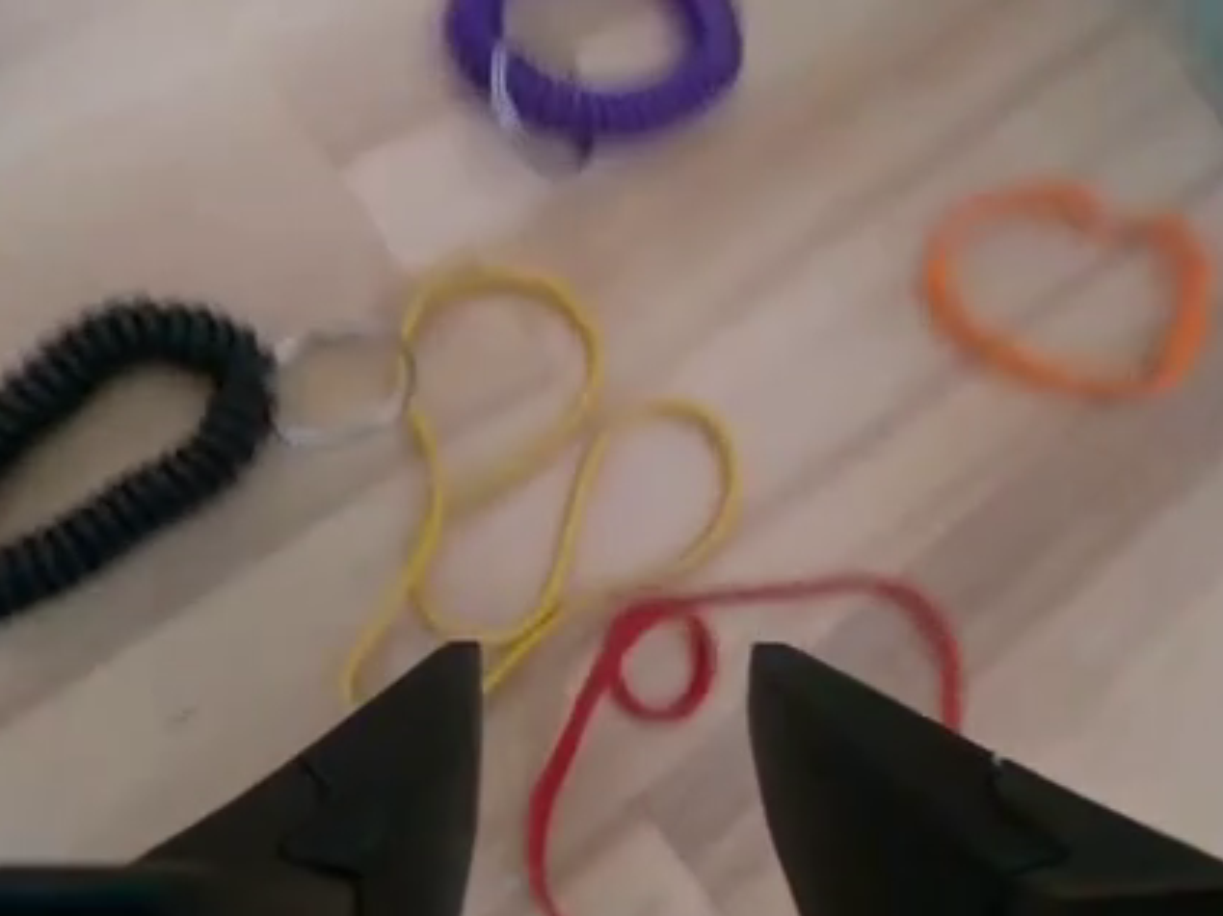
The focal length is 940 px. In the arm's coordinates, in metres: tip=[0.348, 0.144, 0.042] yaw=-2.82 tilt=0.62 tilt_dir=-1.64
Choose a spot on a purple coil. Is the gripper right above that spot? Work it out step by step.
Purple coil: at (565, 111)
Where the gripper would land: (526, 705)
Gap right in the picture: about 0.003 m
Gap up in the picture: about 0.102 m
Picture right, in the arm's axes = (cos(yaw), sin(yaw)) = (cos(-2.82), sin(-2.82)) = (-0.949, -0.316)
Picture up, in the arm's axes = (-sin(yaw), cos(yaw)) = (0.316, -0.949)
Move = gap right * picture right + gap up * picture up = 0.003 * (-0.949, -0.316) + 0.102 * (0.316, -0.949) = (0.029, -0.098) m
Goal = tip + move = (0.348, 0.144) + (0.029, -0.098) = (0.377, 0.046) m
Distance to move = sqrt(0.029^2 + (-0.098)^2) = 0.102 m
Lined up (within 0.02 m)? 0.102 >= 0.02, so no
